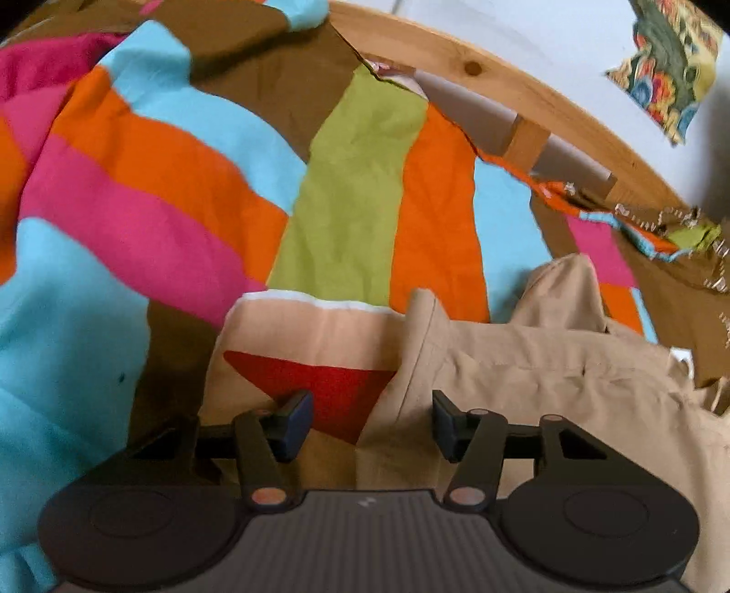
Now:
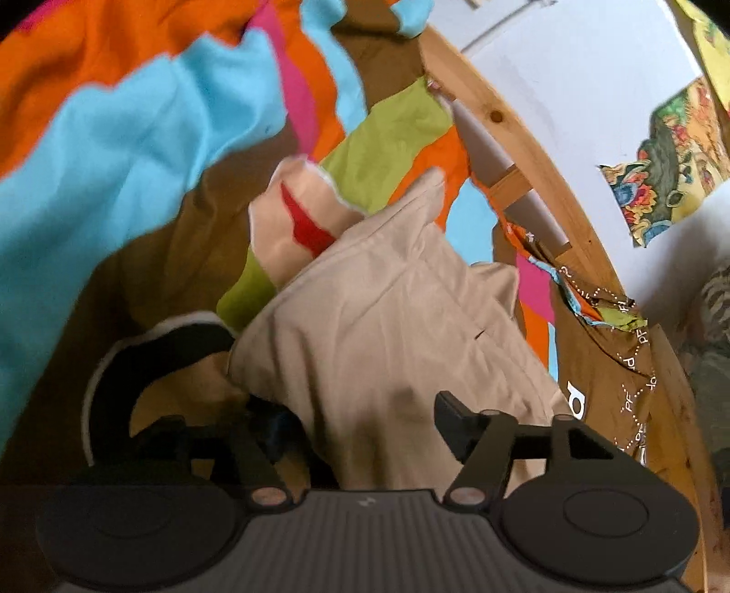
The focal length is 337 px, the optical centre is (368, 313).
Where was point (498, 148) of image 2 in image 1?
[492, 103]
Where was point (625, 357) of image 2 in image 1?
[713, 281]
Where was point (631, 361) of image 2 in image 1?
[721, 282]
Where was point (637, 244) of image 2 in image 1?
[675, 143]
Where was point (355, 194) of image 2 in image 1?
[343, 283]
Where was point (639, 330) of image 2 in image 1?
[716, 241]
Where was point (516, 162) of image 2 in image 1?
[519, 110]
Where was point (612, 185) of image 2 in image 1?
[627, 89]
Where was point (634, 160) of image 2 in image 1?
[635, 50]
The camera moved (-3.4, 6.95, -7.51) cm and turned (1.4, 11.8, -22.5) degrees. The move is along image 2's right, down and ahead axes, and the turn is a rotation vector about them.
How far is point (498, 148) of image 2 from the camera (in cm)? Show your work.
Same point in image 1: (492, 103)
Lens distortion: too large to triangulate
Depth by eye ~ 43.0 cm
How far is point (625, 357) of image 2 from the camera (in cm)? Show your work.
Same point in image 1: (713, 281)
Lens distortion: too large to triangulate
Depth by eye ~ 46.8 cm
